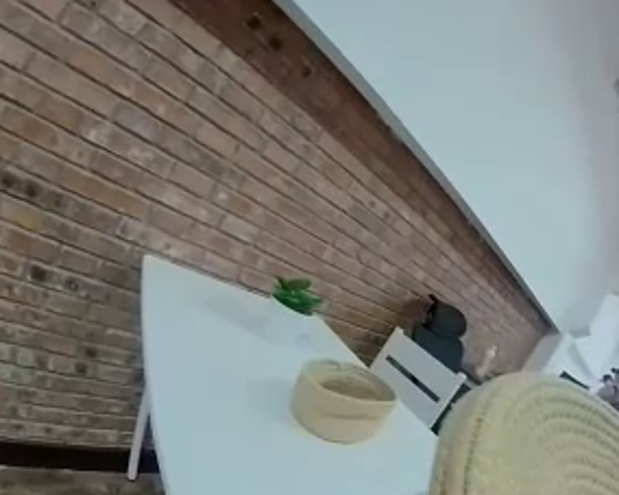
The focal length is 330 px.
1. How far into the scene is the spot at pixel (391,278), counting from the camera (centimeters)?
I'd estimate 140 cm.
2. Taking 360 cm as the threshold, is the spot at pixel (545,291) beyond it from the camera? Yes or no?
no
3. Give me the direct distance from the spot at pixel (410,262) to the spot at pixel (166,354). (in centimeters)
Estimated: 109 cm.
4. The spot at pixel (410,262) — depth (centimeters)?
Approximately 142 cm.
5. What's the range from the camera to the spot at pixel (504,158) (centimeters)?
The spot at pixel (504,158) sits about 125 cm away.
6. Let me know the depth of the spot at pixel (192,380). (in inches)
Close to 21 in.
